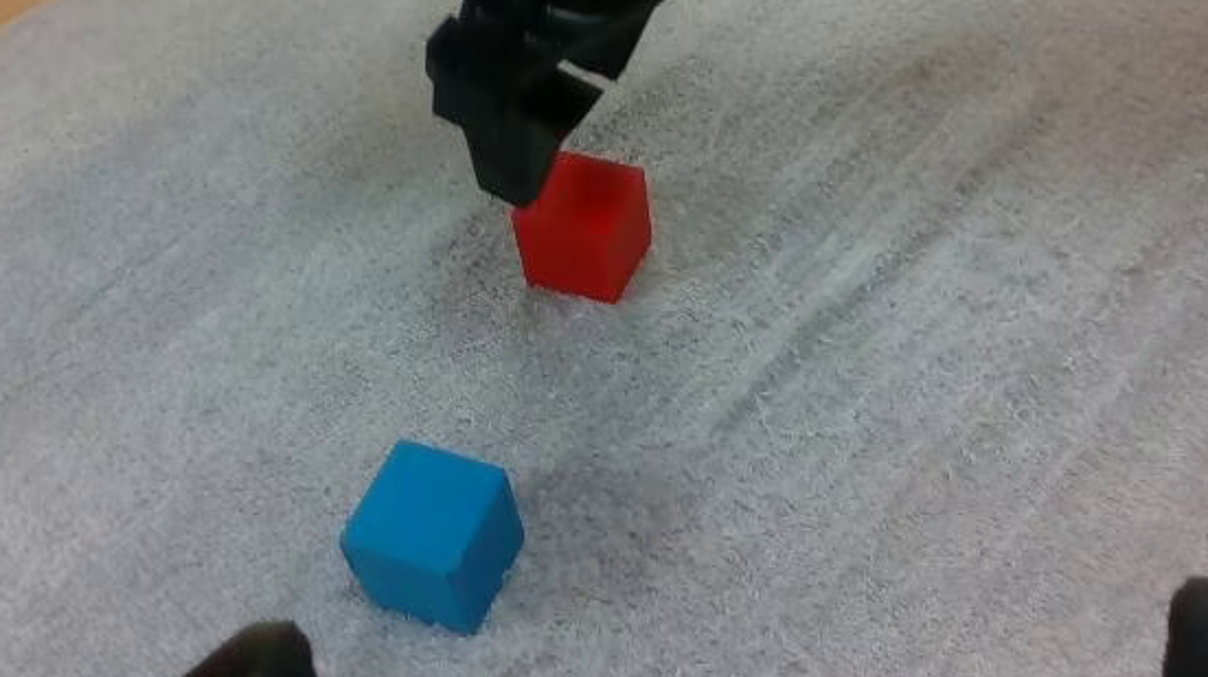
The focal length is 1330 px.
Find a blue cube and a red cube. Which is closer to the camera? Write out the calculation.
Blue cube: pixel (430, 542), depth ~ 40.8 cm
Red cube: pixel (586, 235), depth ~ 49.4 cm
Depths: 40.8 < 49.4
Closer: blue cube
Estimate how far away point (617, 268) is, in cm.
51.4
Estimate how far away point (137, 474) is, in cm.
48.6
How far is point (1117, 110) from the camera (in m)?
0.574
